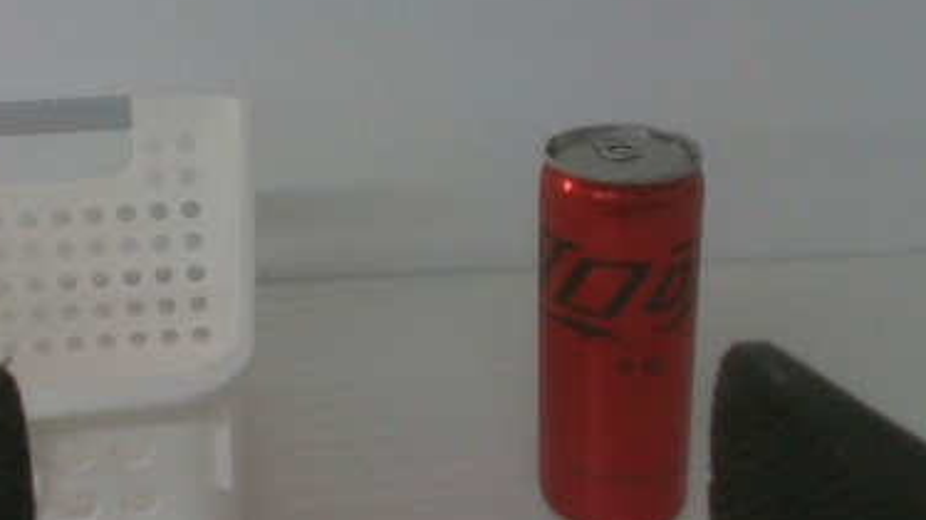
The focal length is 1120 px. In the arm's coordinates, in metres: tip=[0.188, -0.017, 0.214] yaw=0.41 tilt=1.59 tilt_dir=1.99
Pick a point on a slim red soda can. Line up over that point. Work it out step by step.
Slim red soda can: pixel (622, 330)
Spot straight below the gripper: below the image
Gap right in the image ~ 0.096 m
Gap up in the image ~ 0.249 m
Image right, in the arm's axes = (cos(yaw), sin(yaw)) = (cos(0.41), sin(0.41)) = (0.917, 0.399)
Image up, in the arm's axes = (-sin(yaw), cos(yaw)) = (-0.399, 0.917)
Move = gap right * image right + gap up * image up = 0.096 * (0.917, 0.399) + 0.249 * (-0.399, 0.917) = (-0.011, 0.267) m
Goal = tip + move = (0.188, -0.017) + (-0.011, 0.267) = (0.177, 0.250) m
Distance to move = sqrt((-0.011)**2 + 0.267**2) = 0.267 m
Lined up before moving (within 0.02 m)? 0.267 >= 0.02, so no
